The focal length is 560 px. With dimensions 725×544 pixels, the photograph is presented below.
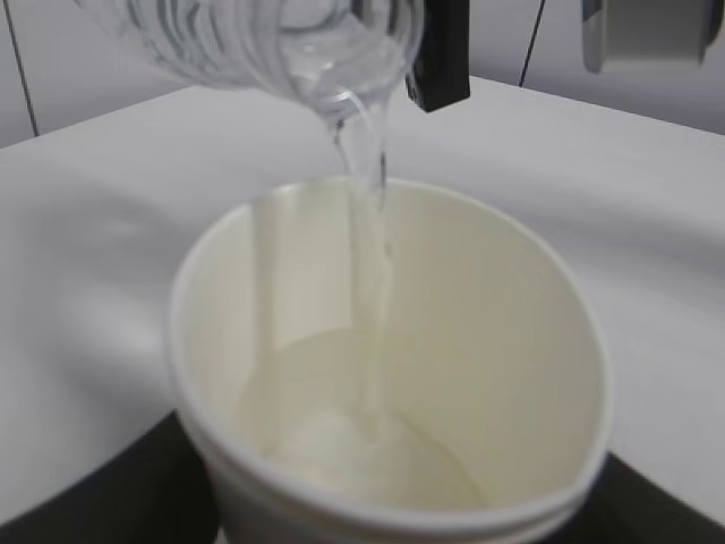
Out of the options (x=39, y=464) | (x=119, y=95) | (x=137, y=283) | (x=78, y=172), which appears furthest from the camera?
(x=119, y=95)

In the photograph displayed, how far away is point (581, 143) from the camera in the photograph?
1.579 ft

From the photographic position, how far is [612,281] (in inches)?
11.97

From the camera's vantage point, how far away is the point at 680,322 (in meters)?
0.279

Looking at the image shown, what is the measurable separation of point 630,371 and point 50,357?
0.787ft

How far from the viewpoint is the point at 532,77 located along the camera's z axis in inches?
25.14

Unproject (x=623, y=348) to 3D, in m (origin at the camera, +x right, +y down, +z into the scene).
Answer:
(0.120, 0.044, 0.258)

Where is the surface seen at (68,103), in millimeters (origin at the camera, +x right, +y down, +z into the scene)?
(-217, -111, 415)

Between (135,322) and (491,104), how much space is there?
419mm

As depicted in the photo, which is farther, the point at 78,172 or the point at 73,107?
the point at 73,107

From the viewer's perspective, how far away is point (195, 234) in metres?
0.302

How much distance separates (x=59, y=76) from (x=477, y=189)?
0.308 m

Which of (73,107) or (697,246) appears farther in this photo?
(73,107)

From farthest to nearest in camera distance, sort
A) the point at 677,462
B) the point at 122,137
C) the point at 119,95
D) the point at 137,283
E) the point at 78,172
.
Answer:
the point at 119,95, the point at 122,137, the point at 78,172, the point at 137,283, the point at 677,462

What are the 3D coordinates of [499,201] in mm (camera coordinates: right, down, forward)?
(91, -35, 372)

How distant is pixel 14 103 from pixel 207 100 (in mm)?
146

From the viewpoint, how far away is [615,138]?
0.498 meters

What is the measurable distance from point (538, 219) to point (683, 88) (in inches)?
13.19

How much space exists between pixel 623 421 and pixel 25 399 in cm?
22.4

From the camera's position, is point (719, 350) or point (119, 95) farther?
point (119, 95)

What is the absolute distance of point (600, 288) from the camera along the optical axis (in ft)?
0.973

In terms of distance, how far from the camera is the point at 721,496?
0.641 feet

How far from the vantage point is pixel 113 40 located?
432 millimetres
